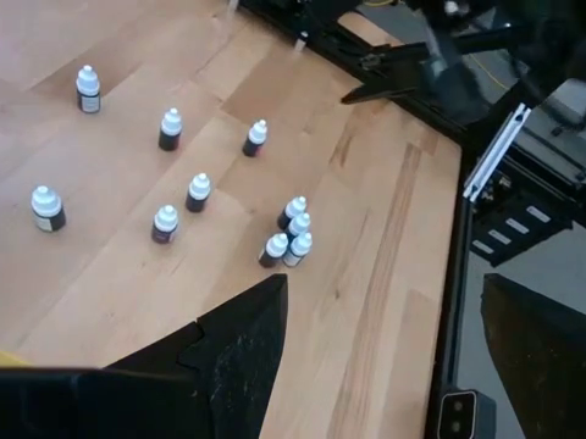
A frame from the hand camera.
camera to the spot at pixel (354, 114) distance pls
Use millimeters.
about 556 mm

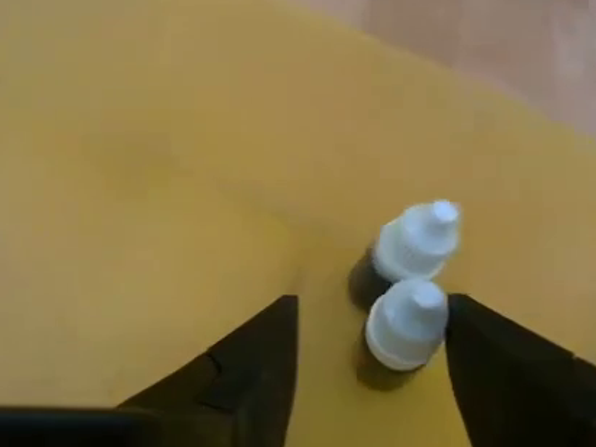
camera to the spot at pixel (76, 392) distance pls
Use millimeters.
about 116 mm

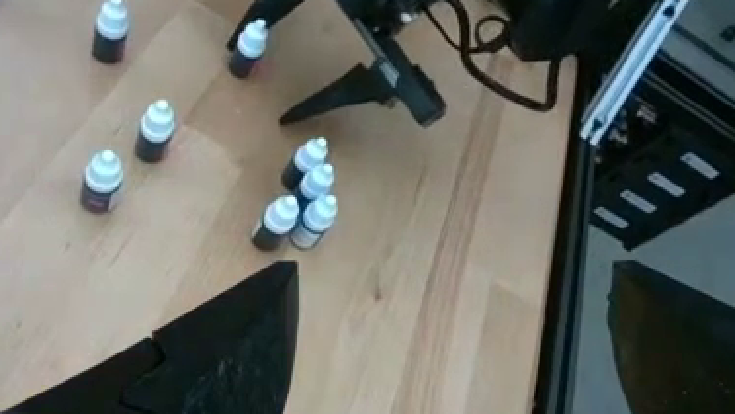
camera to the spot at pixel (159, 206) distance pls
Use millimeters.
about 366 mm

